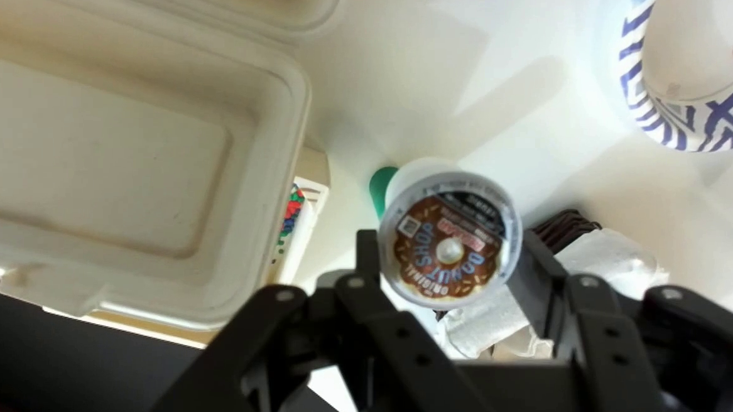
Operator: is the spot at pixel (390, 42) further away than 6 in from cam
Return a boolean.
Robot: True
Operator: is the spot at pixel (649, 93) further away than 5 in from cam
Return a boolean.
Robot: True
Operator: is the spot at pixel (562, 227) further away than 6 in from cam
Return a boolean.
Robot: True
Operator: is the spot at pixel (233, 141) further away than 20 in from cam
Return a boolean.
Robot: False
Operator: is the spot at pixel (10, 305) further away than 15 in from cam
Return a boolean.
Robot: True
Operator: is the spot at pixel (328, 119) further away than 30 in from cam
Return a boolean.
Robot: False
